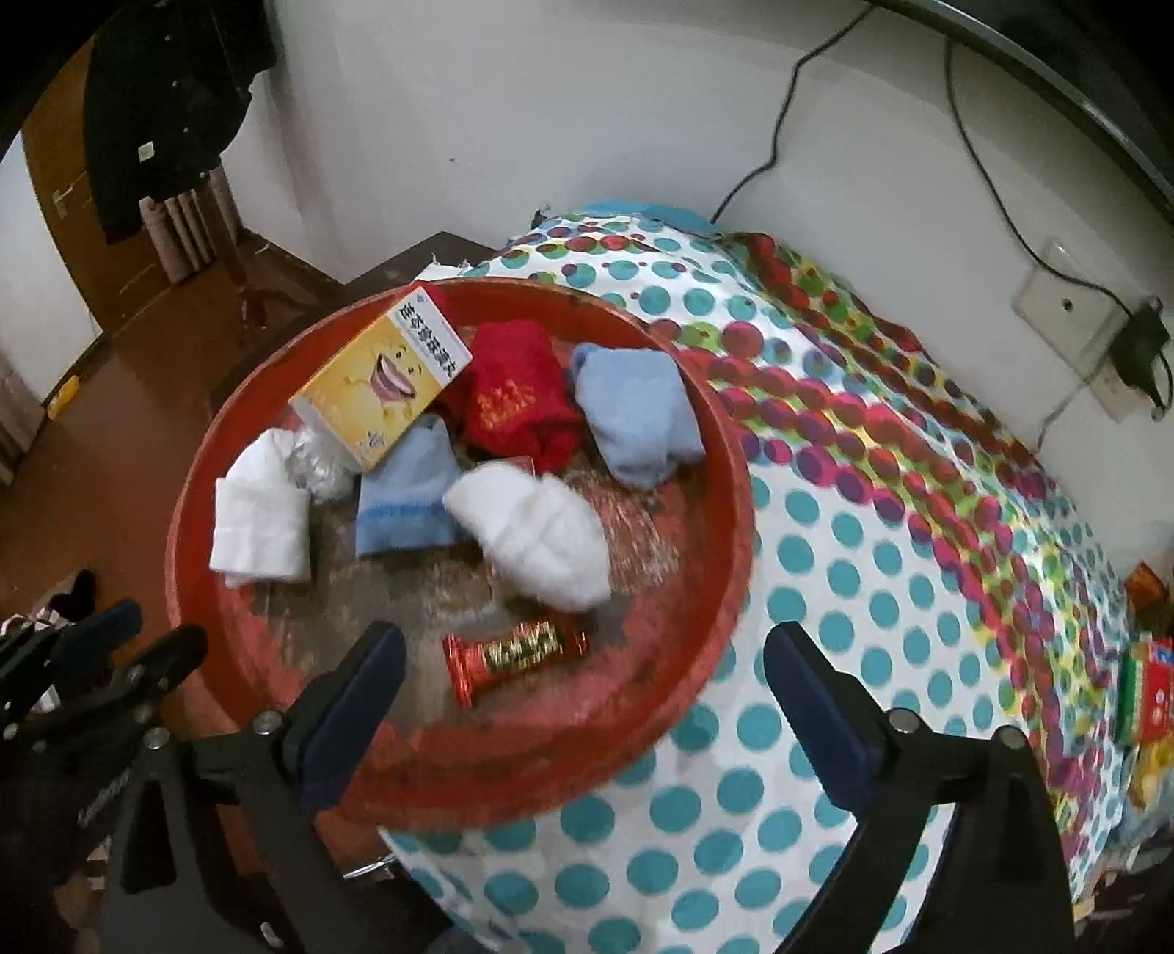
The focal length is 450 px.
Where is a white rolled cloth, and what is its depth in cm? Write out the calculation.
Pixel: (536, 536)
Opposite edges: (485, 462), (593, 607)
Apparent span = sqrt((593 - 485)^2 + (607 - 462)^2) = 181 px
Physical span: about 7.1 cm
Distance = focal length * physical span / apparent span = 450 * 7.1 / 181 = 17.7 cm
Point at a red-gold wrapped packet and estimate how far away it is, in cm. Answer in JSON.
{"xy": [514, 654], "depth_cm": 18.9}
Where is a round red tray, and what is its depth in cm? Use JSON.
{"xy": [727, 529], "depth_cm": 20.5}
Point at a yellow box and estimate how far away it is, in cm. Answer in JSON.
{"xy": [382, 382], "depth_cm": 19.3}
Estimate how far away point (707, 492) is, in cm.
23.2
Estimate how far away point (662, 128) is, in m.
0.362
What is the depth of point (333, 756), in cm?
6.5
